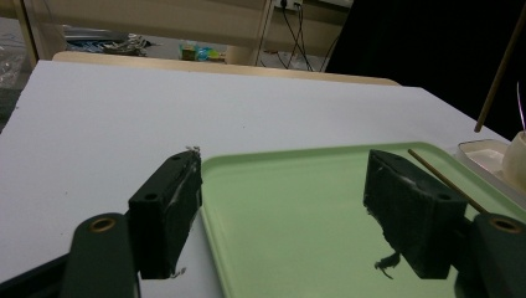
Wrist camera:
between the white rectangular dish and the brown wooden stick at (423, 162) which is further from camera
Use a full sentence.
Of the two, the white rectangular dish and the brown wooden stick at (423, 162), the farther is the white rectangular dish.
